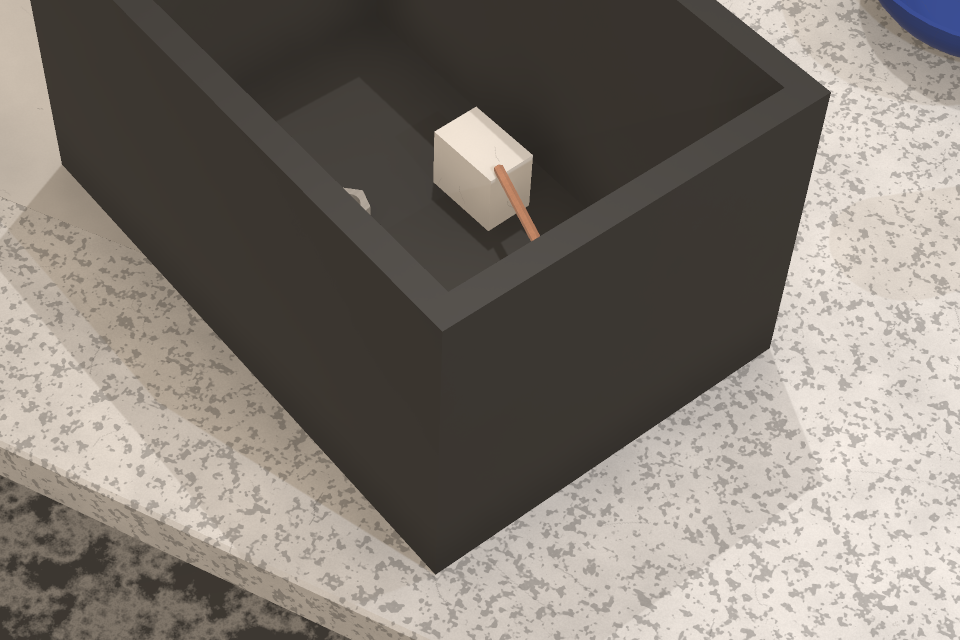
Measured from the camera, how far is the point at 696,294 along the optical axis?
0.851 m

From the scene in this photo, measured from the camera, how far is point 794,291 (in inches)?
38.02

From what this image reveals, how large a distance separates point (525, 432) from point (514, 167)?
0.175 meters

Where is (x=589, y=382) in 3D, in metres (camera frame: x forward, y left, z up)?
(0.838, -0.046, -0.026)

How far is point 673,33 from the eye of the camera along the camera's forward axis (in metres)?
0.855

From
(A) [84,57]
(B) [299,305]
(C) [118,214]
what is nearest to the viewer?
(B) [299,305]

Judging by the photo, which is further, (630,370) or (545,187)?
(545,187)

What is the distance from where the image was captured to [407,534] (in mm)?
865

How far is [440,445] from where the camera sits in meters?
0.786

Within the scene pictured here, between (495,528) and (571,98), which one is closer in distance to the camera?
(495,528)

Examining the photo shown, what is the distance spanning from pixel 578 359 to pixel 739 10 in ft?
1.118

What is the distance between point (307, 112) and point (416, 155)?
63 mm

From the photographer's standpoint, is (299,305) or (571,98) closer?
(299,305)

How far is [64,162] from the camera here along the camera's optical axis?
996 millimetres

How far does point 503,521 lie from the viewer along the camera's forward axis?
87.2cm

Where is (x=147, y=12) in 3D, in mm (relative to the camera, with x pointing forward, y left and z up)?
(826, 137, 126)

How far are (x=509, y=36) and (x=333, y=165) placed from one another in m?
0.111

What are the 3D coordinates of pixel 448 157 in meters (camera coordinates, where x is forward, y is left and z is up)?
(0.971, 0.015, 0.079)

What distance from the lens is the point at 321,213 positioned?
76.4 centimetres

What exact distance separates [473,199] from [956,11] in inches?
11.94

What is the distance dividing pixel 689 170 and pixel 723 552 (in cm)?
18.6

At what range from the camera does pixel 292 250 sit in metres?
0.807

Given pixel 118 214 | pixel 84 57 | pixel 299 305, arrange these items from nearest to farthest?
pixel 299 305, pixel 84 57, pixel 118 214
